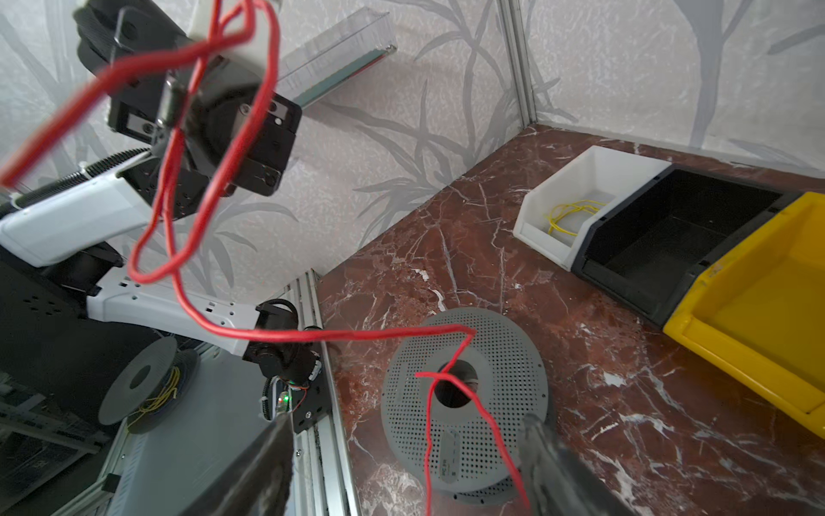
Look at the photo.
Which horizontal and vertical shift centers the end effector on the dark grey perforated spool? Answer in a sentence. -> Shift 0.067 m right and 0.209 m down.
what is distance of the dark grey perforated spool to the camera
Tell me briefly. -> Estimated at 0.281 m.
